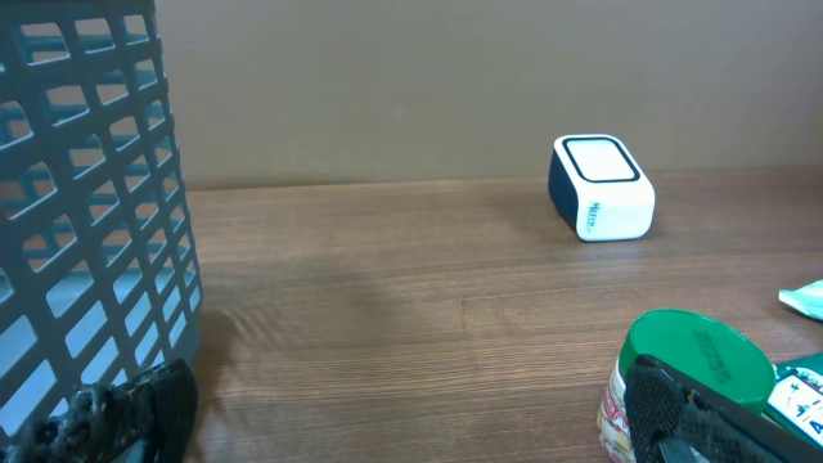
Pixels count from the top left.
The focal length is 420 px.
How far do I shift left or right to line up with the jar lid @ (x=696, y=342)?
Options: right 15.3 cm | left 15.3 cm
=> right 15.3 cm
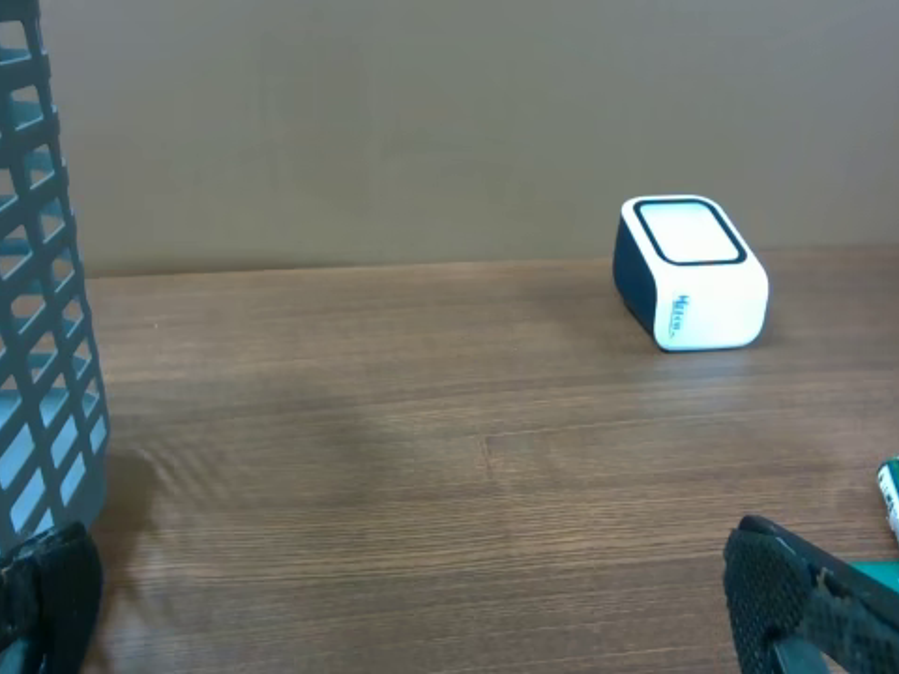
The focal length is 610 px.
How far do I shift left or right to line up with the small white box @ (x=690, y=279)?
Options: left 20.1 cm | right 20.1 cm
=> right 20.1 cm
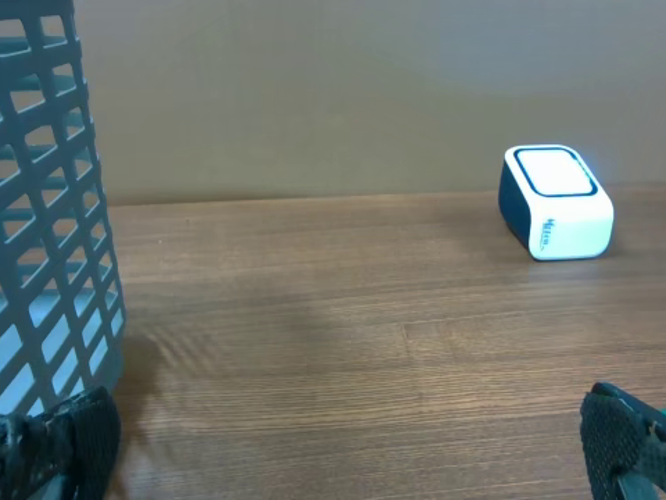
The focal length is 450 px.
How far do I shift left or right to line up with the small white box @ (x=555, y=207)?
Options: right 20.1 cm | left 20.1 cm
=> right 20.1 cm
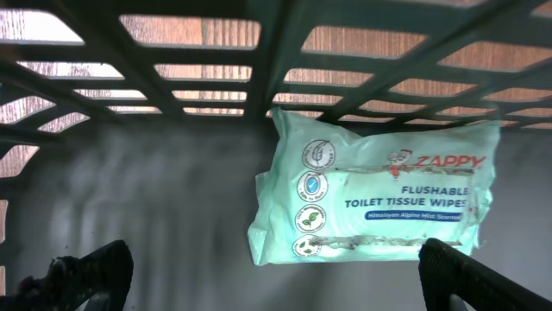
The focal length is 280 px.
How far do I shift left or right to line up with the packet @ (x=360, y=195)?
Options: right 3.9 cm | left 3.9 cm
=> right 3.9 cm
